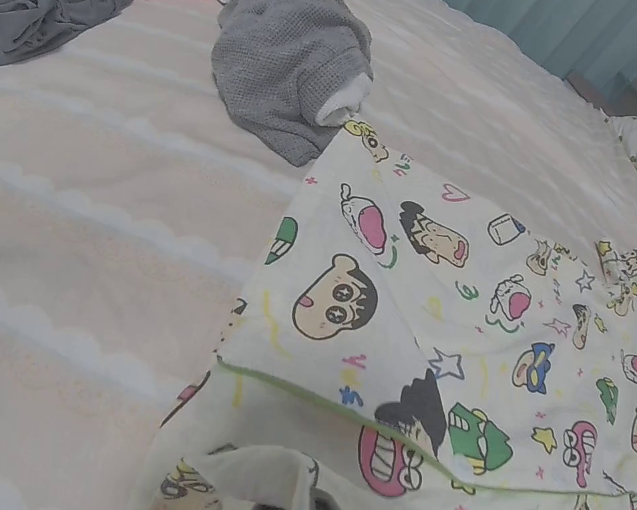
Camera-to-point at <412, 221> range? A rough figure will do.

0.25 meters.

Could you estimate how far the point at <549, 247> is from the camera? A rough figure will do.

0.31 meters.

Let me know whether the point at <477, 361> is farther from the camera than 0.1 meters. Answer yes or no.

Yes.

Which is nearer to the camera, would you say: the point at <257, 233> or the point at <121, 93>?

The point at <257, 233>.

